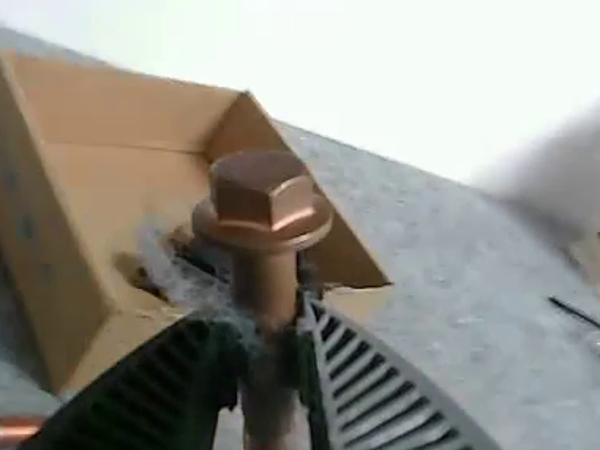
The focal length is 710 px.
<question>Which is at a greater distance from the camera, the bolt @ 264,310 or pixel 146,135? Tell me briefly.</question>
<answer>Looks like pixel 146,135.</answer>
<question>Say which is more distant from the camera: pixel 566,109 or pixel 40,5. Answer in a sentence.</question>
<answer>That's pixel 566,109.</answer>
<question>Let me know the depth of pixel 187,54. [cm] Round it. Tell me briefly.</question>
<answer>Estimated at 47 cm.</answer>
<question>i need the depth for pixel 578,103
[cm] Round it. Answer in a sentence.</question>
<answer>It's 59 cm away.</answer>
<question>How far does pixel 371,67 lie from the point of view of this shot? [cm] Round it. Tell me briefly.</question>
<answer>52 cm or so.</answer>
